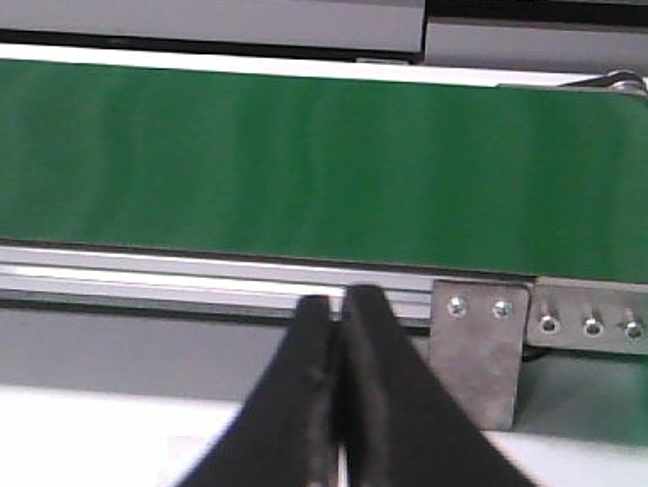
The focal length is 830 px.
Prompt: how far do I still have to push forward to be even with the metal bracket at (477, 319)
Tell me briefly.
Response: 0.150 m forward.

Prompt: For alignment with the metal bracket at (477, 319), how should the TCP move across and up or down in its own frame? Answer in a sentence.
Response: Go 0.048 m to the right and 0.094 m down.

